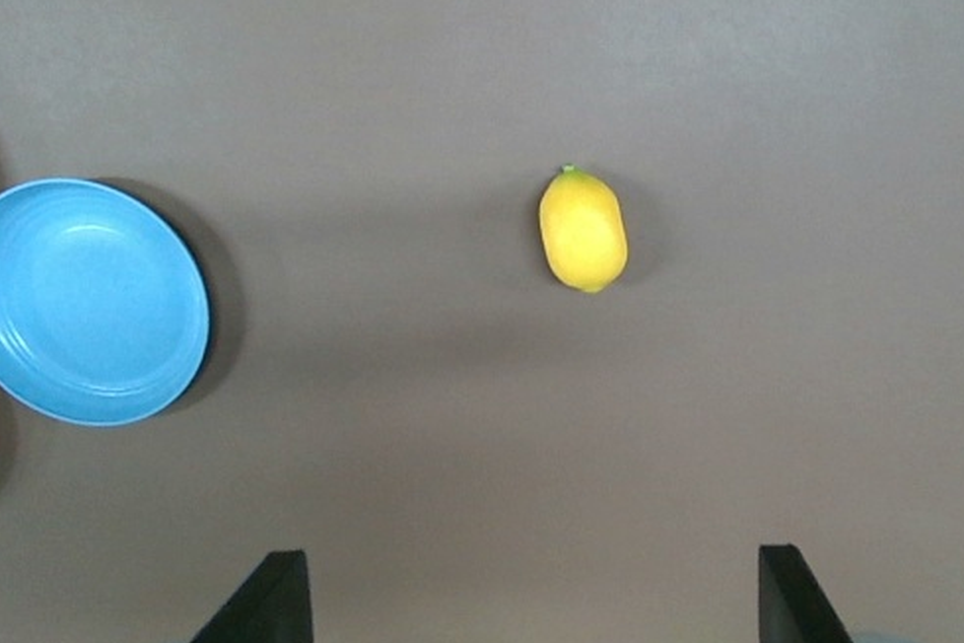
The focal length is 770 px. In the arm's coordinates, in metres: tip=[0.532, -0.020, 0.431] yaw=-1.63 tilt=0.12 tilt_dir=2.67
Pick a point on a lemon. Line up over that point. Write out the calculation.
Lemon: pixel (584, 229)
Going straight down, the gripper lands at: (590, 246)
Offset right in the image ≈ -0.004 m
Offset up in the image ≈ 0.011 m
Image right, in the arm's axes = (cos(yaw), sin(yaw)) = (cos(-1.63), sin(-1.63)) = (-0.059, -0.998)
Image up, in the arm's axes = (-sin(yaw), cos(yaw)) = (0.998, -0.059)
Move = offset right · image right + offset up · image up = -0.004 · (-0.059, -0.998) + 0.011 · (0.998, -0.059) = (0.011, 0.003) m
Target = tip + move = (0.532, -0.020) + (0.011, 0.003) = (0.543, -0.017) m
Length of the move = √(0.011² + 0.003²) = 0.011 m
Lined up to begin with (within 0.02 m)? 0.011 < 0.02, so yes
